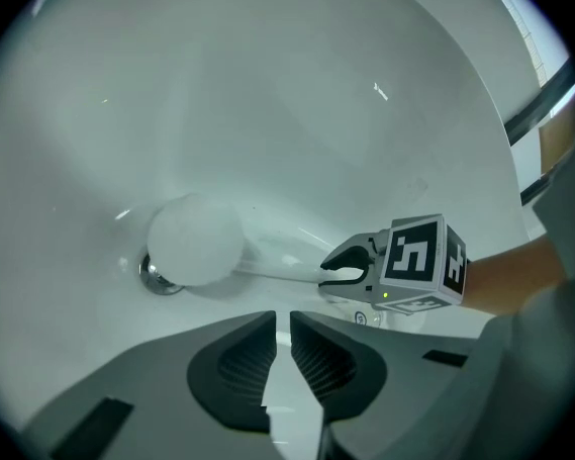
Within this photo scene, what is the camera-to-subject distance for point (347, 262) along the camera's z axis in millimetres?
248

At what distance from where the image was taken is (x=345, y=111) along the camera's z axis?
24.5 centimetres

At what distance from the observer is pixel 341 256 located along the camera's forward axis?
24.7cm

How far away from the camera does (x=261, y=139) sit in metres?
0.295

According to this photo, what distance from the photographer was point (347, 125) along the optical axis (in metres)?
0.263

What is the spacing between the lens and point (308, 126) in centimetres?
27.3

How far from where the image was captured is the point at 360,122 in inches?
10.05

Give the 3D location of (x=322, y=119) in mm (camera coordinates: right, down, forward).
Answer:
(70, -217, 261)

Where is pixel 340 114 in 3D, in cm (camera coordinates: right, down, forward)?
(10.2, -22.5, 25.1)

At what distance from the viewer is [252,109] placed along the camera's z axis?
254mm

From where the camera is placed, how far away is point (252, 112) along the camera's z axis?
0.847ft
